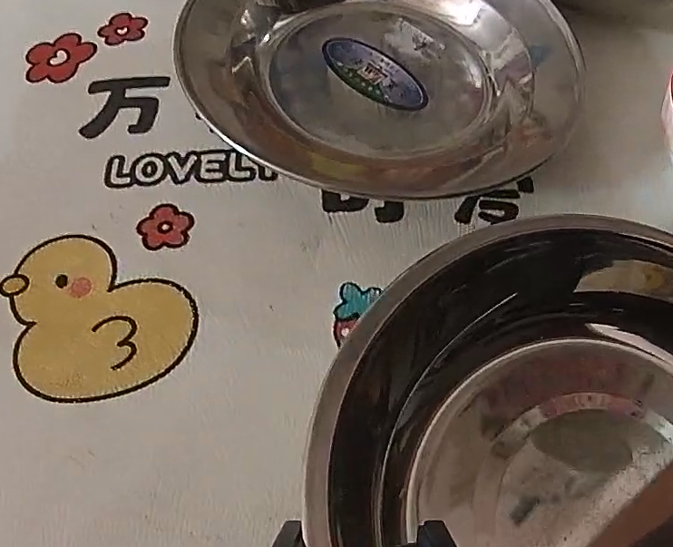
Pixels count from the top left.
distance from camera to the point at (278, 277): 22.5 centimeters.
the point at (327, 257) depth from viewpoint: 22.9 centimeters.
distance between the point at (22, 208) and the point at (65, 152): 2.8 centimeters.
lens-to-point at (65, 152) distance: 24.5 centimeters.
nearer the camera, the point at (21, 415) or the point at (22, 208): The point at (21, 415).
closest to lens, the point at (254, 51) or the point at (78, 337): The point at (78, 337).
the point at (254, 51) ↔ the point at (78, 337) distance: 13.1 centimeters.
